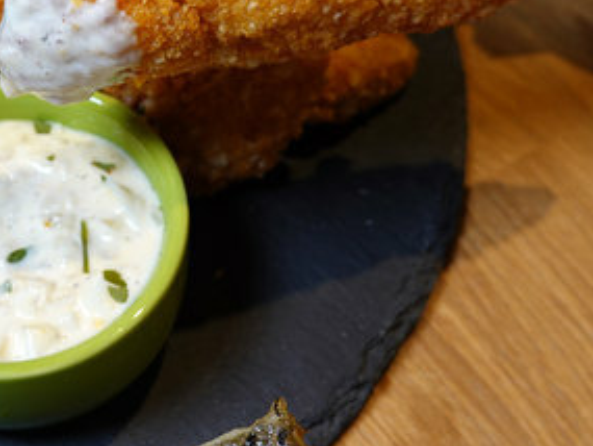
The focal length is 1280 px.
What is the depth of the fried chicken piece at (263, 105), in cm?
31.6
